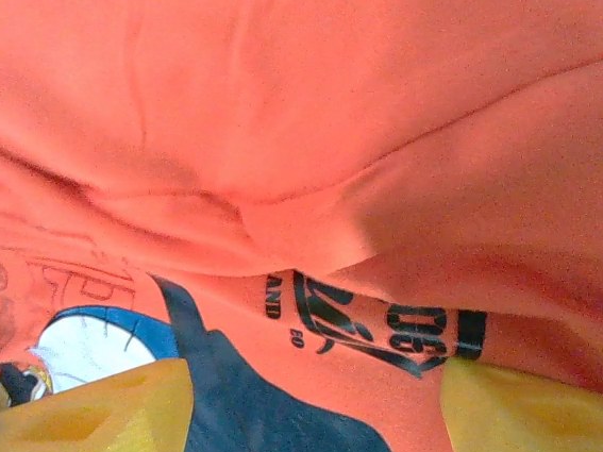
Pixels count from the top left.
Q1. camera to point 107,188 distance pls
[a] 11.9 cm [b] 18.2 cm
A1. a

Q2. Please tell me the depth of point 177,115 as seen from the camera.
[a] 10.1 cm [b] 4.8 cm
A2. a

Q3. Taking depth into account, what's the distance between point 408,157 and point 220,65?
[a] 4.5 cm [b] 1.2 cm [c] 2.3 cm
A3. a

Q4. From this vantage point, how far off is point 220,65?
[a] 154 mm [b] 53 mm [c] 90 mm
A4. c

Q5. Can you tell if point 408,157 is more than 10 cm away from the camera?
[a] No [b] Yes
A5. a

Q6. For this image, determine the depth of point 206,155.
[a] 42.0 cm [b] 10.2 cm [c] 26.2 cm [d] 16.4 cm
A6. b

